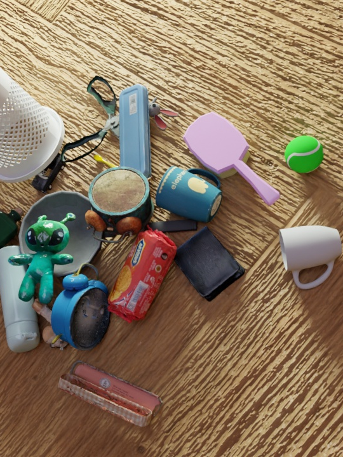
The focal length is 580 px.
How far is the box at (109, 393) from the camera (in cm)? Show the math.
Opposite edges: (64, 373), (155, 414)
Real size parallel to the image plane: about 17.6 cm
Size in pixels = sqrt((155 - 64)^2 + (414 - 373)^2) = 100 px
Depth = focal length * real size / size in pixels = 580 * 17.6 / 100 = 102.1 cm
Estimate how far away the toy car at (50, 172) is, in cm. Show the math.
Opposite edges: (32, 186), (62, 157)
Real size parallel to the image plane: about 8.9 cm
Size in pixels = sqrt((62 - 32)^2 + (186 - 157)^2) = 42 px
Depth = focal length * real size / size in pixels = 580 * 8.9 / 42 = 122.9 cm
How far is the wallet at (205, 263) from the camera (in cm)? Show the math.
Opposite edges: (187, 240), (226, 287)
Real size parallel to the image plane: about 11.1 cm
Size in pixels = sqrt((226 - 187)^2 + (287 - 240)^2) = 61 px
Depth = focal length * real size / size in pixels = 580 * 11.1 / 61 = 105.5 cm
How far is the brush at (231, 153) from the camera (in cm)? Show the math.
Opposite edges: (194, 121), (275, 202)
Real size parallel to the image plane: about 21.3 cm
Size in pixels = sqrt((275 - 194)^2 + (202 - 121)^2) = 115 px
Depth = focal length * real size / size in pixels = 580 * 21.3 / 115 = 107.4 cm
